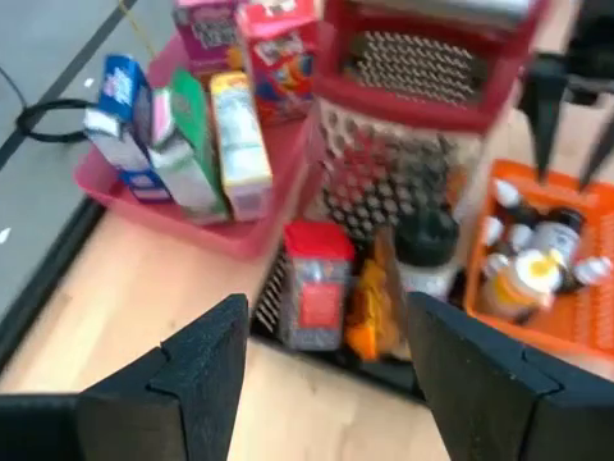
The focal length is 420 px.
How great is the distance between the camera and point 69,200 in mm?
1409

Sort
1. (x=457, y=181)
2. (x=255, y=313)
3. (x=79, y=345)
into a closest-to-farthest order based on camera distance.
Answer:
(x=457, y=181), (x=255, y=313), (x=79, y=345)

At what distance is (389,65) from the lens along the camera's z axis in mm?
274

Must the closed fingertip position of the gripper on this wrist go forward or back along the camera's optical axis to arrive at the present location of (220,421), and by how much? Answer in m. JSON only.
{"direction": "back", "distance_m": 0.032}

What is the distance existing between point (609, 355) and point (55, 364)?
44.3 cm

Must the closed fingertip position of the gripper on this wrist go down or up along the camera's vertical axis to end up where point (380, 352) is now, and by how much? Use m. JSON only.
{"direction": "down", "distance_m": 0.059}

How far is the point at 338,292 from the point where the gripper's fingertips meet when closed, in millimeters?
187

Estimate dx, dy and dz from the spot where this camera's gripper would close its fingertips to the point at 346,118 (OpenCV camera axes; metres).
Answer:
(0.019, -0.089, 0.147)

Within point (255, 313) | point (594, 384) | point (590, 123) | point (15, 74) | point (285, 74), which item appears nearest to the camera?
point (594, 384)

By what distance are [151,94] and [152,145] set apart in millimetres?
60

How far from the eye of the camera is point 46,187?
1439mm

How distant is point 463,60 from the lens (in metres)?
0.245

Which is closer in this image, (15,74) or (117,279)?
(117,279)

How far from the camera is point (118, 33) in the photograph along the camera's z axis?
69.78 inches

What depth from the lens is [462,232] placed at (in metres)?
0.403

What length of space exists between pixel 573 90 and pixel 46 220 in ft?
5.004

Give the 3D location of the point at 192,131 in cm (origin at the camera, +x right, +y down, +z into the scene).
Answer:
(-8.5, -7.4, 30.4)

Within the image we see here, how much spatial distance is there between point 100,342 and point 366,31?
33.4cm

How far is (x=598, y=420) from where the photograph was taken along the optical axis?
49 millimetres

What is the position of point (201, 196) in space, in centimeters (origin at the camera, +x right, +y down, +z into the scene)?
(-9.0, -2.9, 34.7)

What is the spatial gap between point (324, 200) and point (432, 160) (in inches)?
3.85

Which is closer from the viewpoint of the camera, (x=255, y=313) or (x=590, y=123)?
(x=255, y=313)

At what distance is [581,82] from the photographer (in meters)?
0.316

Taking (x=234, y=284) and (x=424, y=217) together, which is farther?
(x=234, y=284)

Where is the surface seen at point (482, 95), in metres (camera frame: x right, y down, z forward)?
(0.095, -0.073, 0.230)

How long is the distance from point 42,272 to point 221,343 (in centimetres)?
38.1

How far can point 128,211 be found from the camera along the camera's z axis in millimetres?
381
